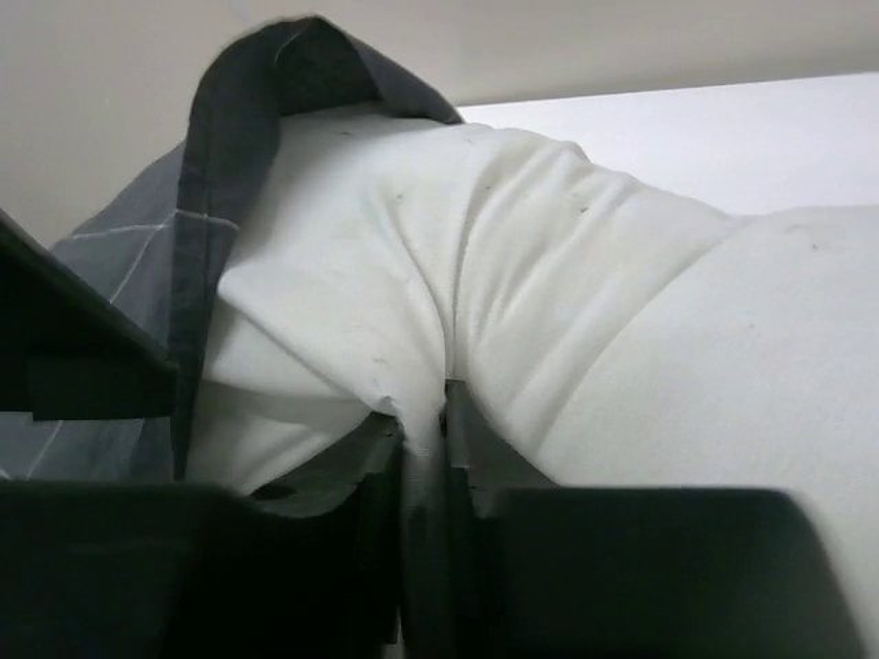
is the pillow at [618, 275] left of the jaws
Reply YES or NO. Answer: NO
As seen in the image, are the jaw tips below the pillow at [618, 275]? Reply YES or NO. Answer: YES.
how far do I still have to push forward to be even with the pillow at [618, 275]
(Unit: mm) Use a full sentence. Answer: Only counting the approach direction, the pillow at [618, 275] is forward of the fingertip plane by 29 millimeters.
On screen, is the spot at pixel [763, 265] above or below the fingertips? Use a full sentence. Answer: In the camera image, the spot at pixel [763, 265] is above the fingertips.
